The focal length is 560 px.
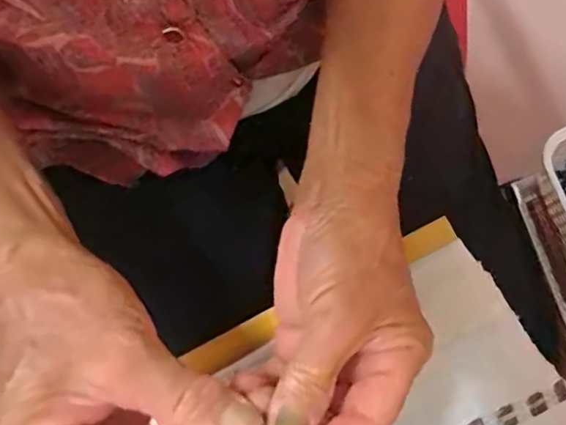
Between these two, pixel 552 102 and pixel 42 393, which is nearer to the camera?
pixel 42 393

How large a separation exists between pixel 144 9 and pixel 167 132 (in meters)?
0.106

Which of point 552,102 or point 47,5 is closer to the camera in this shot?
point 47,5

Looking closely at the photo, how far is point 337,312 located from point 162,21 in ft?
0.580

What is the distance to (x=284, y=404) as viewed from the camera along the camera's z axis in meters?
0.246

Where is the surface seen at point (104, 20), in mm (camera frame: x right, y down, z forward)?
(-85, -95, 293)

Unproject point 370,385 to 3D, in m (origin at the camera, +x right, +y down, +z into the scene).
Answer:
(0.040, 0.075, 0.250)

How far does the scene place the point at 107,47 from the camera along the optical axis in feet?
0.975

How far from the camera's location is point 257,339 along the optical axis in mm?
349

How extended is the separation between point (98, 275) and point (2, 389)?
0.169ft

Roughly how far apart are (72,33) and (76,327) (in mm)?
140

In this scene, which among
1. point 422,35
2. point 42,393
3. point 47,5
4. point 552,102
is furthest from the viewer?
point 552,102

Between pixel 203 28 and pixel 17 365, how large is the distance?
0.180 m

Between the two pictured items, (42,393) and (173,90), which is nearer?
(42,393)

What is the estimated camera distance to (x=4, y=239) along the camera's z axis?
0.902ft

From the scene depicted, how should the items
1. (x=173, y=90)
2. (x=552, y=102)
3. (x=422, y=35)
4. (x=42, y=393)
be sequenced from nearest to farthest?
1. (x=42, y=393)
2. (x=422, y=35)
3. (x=173, y=90)
4. (x=552, y=102)

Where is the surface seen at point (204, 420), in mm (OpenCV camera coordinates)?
(-28, 80, 236)

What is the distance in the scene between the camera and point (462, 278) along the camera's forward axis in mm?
318

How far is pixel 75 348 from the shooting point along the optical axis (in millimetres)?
238

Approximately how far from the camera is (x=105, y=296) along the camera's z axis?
0.252 meters

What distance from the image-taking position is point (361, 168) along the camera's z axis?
275 millimetres

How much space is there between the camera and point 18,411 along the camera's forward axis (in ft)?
0.757

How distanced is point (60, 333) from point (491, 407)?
0.709 ft
